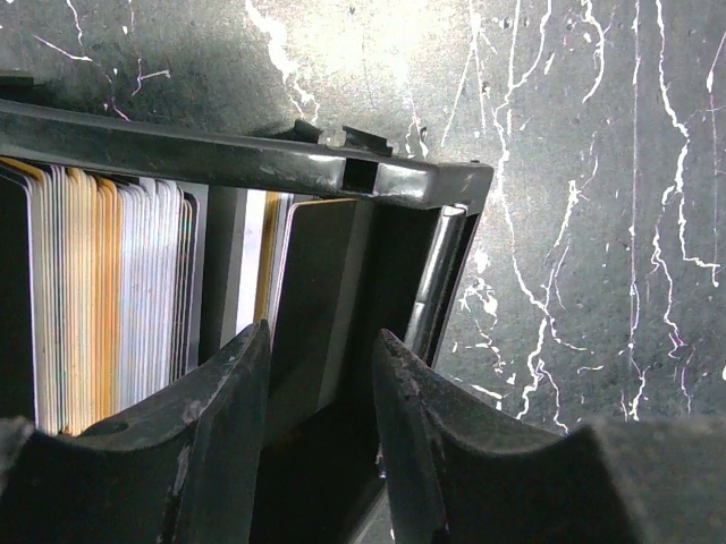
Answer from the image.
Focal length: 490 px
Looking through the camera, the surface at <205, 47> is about 6 inches away.
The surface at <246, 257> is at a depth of 6 inches.
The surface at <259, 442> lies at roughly 5 inches from the camera.
